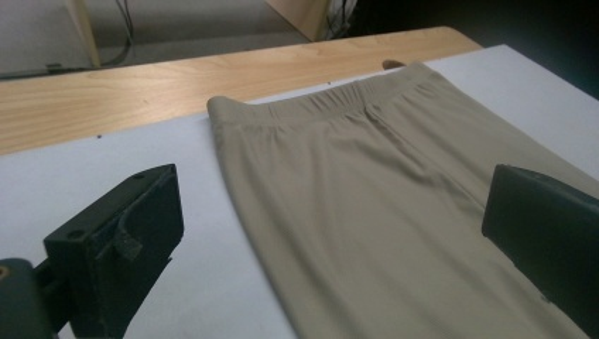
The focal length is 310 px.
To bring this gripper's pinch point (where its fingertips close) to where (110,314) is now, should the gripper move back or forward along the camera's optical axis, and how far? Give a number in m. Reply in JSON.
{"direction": "back", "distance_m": 0.053}

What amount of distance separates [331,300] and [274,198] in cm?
7.1

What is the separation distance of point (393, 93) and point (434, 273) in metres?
0.19

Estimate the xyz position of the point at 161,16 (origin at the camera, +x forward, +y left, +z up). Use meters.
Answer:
(1.662, 0.752, 0.839)

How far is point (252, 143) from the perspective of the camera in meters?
0.23

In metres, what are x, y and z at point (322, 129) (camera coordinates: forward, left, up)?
(0.256, -0.019, 0.034)

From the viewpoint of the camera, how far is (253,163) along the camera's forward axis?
0.705 feet

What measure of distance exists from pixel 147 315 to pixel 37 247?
2.53 inches

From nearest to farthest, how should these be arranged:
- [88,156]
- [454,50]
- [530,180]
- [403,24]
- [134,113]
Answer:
[530,180]
[88,156]
[134,113]
[454,50]
[403,24]

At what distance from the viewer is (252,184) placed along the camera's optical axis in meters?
0.20

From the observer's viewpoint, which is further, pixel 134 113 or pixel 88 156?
pixel 134 113

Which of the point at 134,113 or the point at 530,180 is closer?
the point at 530,180

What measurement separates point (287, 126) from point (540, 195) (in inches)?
7.58

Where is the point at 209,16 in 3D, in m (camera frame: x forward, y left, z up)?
(1.777, 0.523, 0.895)

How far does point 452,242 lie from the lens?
0.21m

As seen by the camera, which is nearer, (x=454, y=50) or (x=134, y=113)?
(x=134, y=113)

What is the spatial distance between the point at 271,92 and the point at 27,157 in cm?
19.9

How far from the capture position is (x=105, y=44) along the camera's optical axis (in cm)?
138.8

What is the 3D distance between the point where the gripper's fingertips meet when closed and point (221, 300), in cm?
8.9

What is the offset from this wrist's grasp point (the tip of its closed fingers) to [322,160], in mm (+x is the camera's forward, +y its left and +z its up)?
(122, -8, 9)

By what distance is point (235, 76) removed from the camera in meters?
0.31

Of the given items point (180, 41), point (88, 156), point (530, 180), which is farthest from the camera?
point (180, 41)

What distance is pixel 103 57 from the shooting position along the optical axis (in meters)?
1.33

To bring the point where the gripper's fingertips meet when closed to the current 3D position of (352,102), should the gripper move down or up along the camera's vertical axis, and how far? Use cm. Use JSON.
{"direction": "up", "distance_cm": 6.6}

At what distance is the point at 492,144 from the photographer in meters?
0.30

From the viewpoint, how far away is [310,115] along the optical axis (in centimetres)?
26.4

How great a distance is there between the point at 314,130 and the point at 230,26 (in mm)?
1757
